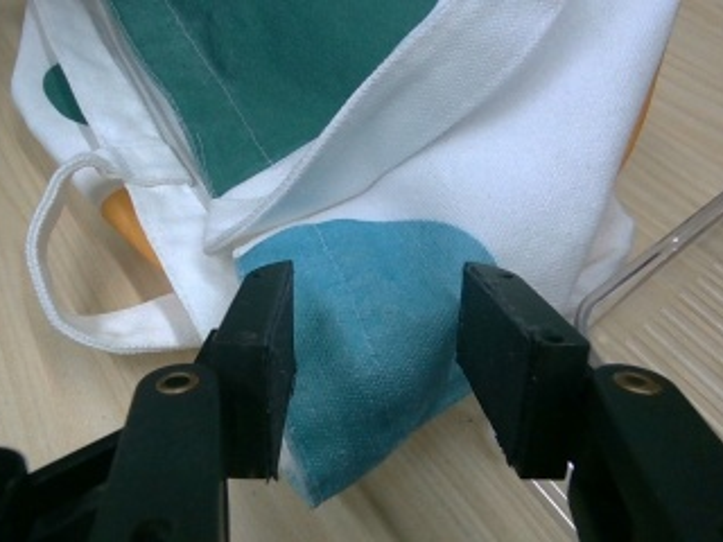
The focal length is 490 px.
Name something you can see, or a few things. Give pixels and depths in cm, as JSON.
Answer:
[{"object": "loop handle", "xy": [84, 258], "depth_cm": 18.5}]

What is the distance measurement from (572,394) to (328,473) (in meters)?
0.048

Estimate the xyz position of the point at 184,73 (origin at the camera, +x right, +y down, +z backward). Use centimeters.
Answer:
(-7.4, -8.2, -19.9)

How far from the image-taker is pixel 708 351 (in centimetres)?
17.5

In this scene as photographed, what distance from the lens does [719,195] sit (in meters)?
0.210

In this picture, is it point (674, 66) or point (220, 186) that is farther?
point (674, 66)

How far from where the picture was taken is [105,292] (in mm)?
178

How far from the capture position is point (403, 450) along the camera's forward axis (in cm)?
15.5

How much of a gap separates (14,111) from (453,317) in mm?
232

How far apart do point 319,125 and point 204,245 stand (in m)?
0.061

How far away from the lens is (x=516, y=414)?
77 millimetres

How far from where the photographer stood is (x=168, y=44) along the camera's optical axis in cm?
20.6

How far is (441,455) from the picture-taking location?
0.508 feet

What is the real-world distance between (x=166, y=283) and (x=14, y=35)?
188mm

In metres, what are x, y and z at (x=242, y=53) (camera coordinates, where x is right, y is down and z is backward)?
(-0.048, -0.088, -0.194)

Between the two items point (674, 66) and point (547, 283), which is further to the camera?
point (674, 66)

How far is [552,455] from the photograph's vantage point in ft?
0.252

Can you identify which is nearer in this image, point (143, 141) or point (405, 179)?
point (405, 179)
